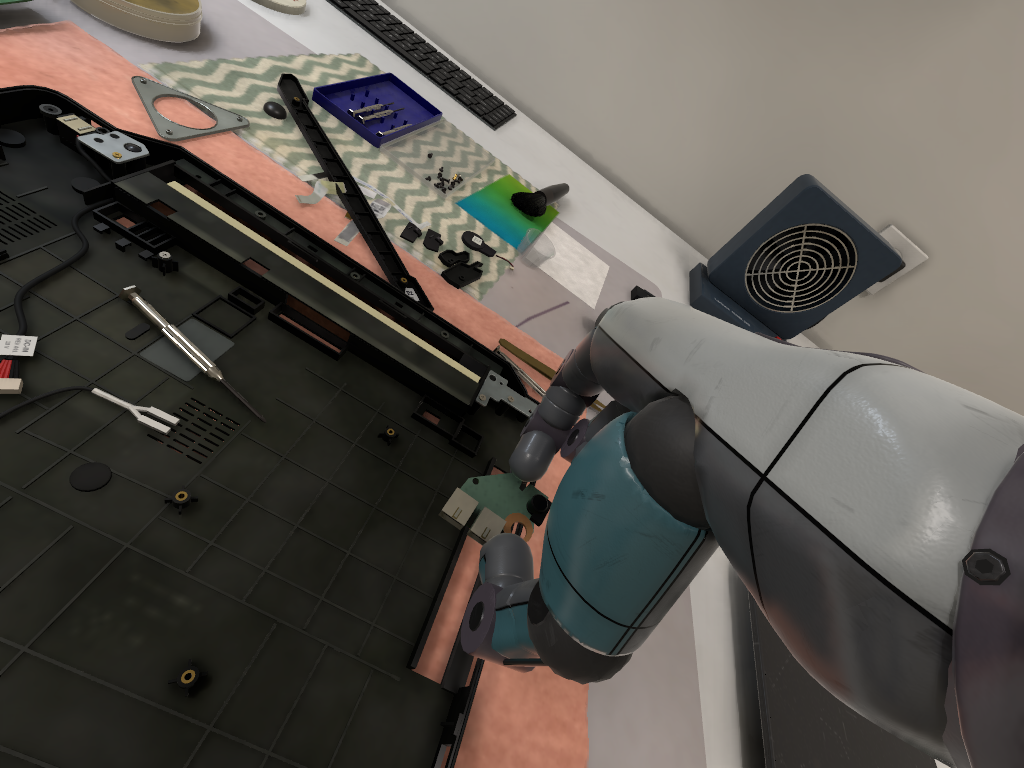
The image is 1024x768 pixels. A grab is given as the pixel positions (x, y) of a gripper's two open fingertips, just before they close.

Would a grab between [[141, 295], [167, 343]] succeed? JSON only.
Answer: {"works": false, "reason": "too_narrow"}

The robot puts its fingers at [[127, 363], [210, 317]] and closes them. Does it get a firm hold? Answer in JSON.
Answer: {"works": true}

